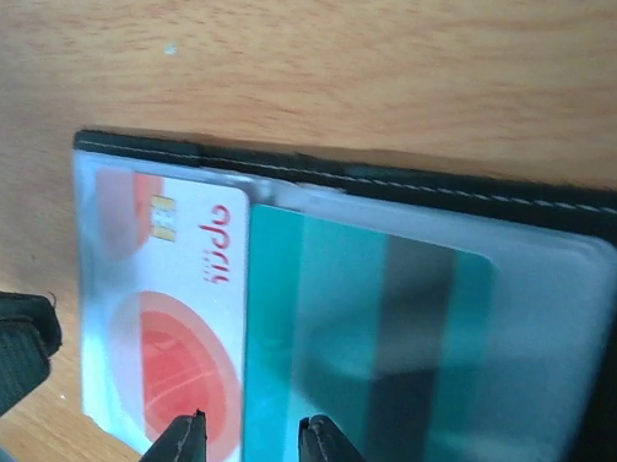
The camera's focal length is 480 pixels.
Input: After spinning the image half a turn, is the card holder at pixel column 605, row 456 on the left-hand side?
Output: Yes.
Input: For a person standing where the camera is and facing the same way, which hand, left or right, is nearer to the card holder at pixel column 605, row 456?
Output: Right.
